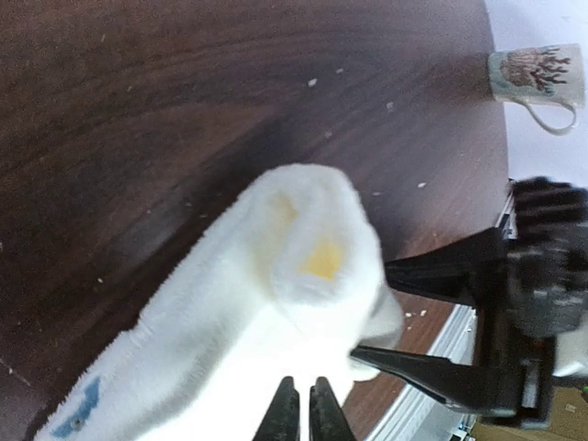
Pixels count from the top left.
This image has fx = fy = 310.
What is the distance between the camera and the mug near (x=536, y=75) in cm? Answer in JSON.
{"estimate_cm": 28.8}
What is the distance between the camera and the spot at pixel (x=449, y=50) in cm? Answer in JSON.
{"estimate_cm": 23.5}
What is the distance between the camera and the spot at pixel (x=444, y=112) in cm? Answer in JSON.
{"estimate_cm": 23.3}
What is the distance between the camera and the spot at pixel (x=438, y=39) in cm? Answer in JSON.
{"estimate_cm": 21.8}
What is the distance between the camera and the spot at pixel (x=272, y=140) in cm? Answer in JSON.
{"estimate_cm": 12.0}
